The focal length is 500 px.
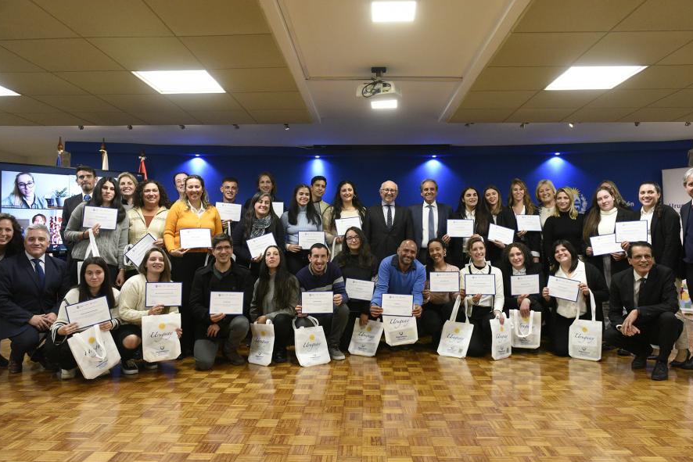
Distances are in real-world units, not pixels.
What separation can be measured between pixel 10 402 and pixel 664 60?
5908mm

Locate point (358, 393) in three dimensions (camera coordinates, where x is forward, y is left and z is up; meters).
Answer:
(3.57, -0.09, -1.17)

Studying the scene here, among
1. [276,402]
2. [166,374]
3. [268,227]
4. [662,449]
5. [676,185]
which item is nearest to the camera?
[662,449]

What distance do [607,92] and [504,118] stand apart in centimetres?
143

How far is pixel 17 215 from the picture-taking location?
642cm

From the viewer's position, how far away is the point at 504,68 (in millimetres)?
4678

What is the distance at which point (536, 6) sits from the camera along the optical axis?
3347mm

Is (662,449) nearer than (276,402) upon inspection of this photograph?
Yes

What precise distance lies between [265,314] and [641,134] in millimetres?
8391

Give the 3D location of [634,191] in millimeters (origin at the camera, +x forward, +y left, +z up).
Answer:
(10065, -5901, 801)

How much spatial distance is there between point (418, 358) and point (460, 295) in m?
0.72

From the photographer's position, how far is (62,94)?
550 cm

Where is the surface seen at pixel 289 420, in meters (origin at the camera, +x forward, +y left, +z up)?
(3.04, 0.35, -1.16)

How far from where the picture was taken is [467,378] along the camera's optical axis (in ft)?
13.0

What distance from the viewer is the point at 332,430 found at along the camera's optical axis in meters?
2.87

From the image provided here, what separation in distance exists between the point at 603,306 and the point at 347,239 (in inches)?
112

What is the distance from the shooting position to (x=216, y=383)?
3875 mm

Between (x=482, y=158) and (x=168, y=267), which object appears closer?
(x=168, y=267)

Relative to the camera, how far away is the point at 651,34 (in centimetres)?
380

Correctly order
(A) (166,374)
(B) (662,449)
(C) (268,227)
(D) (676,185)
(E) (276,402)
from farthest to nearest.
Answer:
1. (D) (676,185)
2. (C) (268,227)
3. (A) (166,374)
4. (E) (276,402)
5. (B) (662,449)

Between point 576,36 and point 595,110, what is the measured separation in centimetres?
277

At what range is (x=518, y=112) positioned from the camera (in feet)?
20.8

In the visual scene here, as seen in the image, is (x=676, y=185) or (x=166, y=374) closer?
(x=166, y=374)
